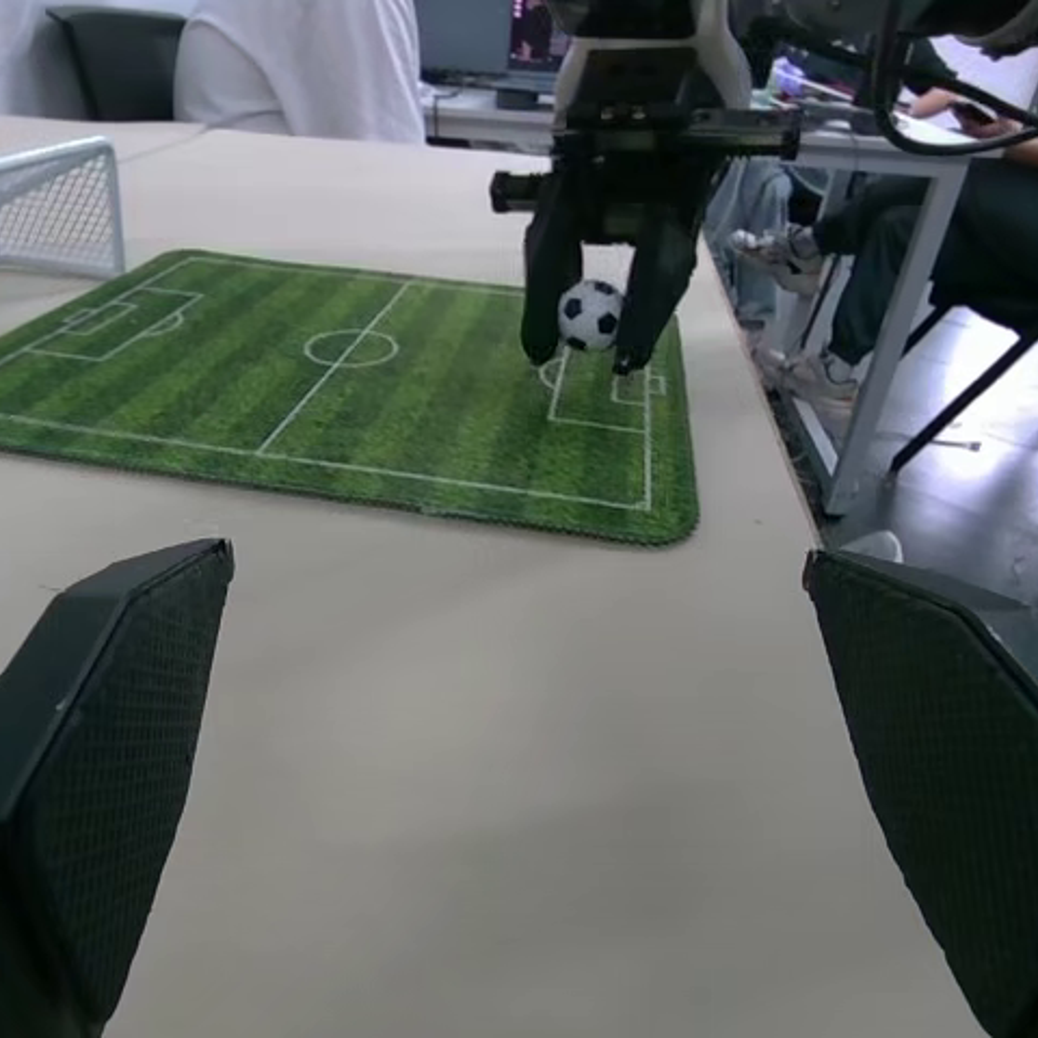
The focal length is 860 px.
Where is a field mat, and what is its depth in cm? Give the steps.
Location: (247, 368)
Endpoints: (2, 335), (690, 432)
Apparent span = sqrt((690 - 2)^2 + (432 - 335)^2) = 695 px
Actual span ≈ 24.0 cm
Depth = focal length * actual span / apparent span = 860 * 24.0 / 695 = 29.7 cm
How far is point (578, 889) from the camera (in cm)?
12.7
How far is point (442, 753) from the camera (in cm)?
14.8
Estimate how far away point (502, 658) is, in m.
0.17
